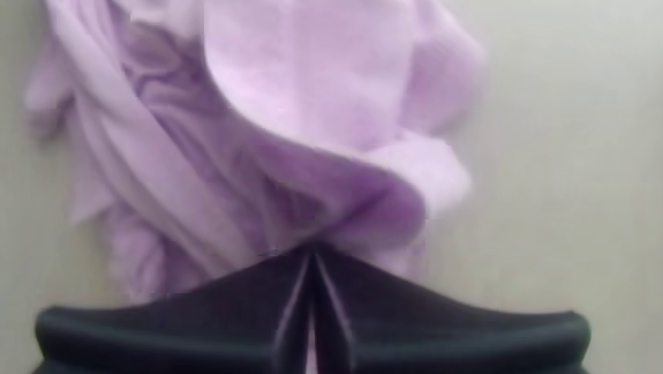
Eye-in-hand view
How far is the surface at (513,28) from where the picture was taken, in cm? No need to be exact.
13
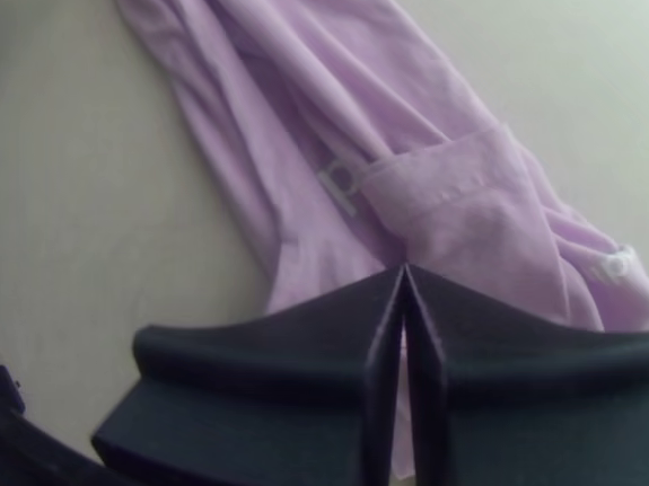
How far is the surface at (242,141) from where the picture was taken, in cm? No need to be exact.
20
